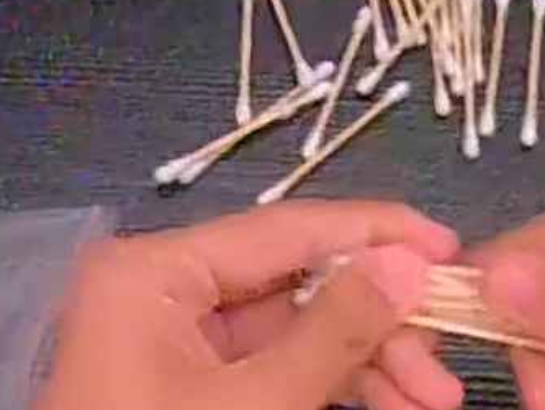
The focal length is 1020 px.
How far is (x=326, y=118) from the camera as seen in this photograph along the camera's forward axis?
1.107 ft

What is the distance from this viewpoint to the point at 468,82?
345 mm

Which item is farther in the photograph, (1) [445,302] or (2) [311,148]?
(2) [311,148]

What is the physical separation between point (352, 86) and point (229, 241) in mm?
134

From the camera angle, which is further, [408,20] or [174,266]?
[408,20]

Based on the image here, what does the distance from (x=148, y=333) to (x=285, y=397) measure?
0.112ft

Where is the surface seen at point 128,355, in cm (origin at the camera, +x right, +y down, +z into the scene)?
(-2.9, 3.1, 21.0)

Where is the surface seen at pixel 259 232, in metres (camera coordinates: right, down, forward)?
(-0.003, 0.006, 0.229)

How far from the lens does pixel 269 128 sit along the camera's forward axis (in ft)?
1.093

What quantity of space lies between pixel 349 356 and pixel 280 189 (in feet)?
0.321

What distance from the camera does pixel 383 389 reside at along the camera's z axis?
0.240m

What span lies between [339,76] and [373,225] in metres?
0.116

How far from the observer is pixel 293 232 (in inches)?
9.18

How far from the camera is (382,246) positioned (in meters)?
0.240

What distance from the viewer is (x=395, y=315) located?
0.238 meters

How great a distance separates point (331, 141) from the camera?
0.333 meters

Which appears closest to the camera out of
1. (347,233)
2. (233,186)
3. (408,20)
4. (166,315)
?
(166,315)

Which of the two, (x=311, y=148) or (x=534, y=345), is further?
(x=311, y=148)

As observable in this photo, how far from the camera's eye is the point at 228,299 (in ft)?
0.728

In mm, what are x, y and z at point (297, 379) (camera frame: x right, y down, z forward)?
(5, 38, 225)

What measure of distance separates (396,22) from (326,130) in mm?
54

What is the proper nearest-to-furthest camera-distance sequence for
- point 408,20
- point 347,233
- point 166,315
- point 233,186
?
point 166,315 < point 347,233 < point 233,186 < point 408,20
